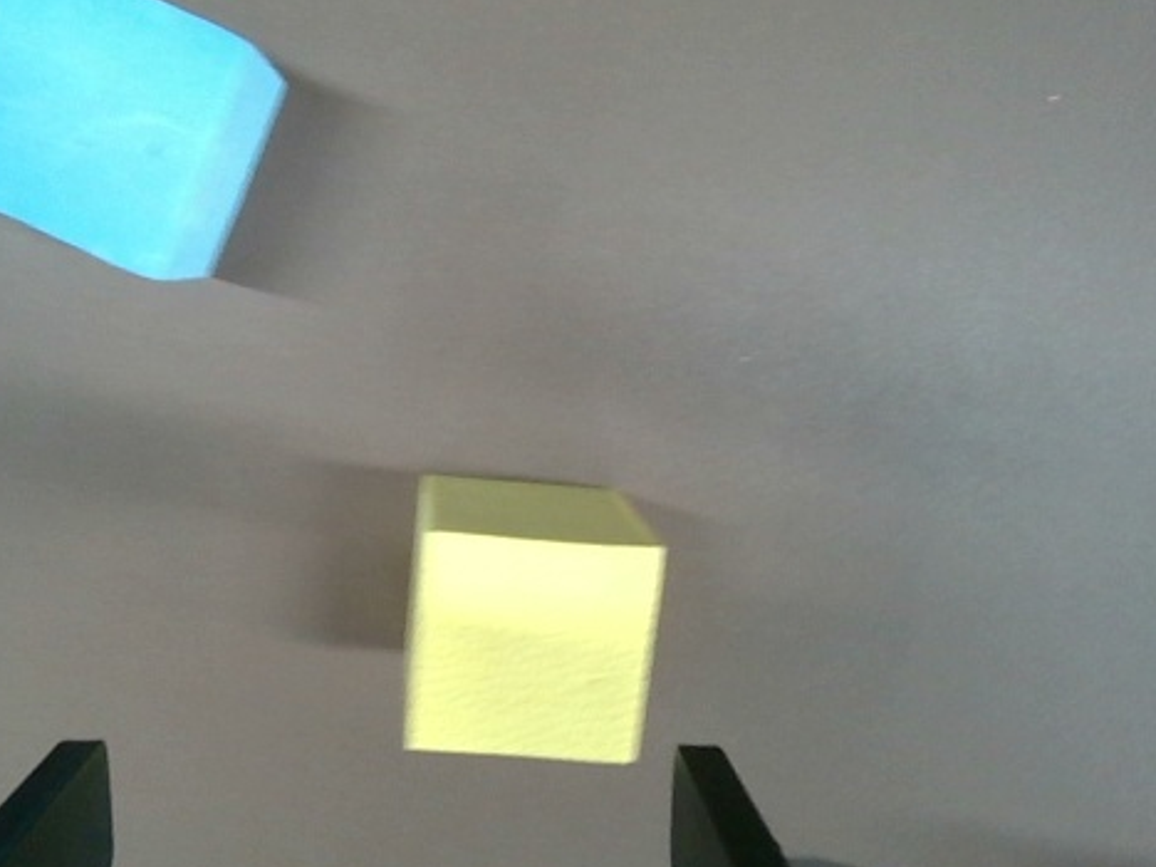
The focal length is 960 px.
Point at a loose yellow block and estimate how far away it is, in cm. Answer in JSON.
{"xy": [535, 620], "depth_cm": 24.5}
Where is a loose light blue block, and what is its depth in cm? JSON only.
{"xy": [97, 102], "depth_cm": 22.0}
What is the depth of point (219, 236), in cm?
27.4
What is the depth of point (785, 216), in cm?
28.9
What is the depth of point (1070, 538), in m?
0.312
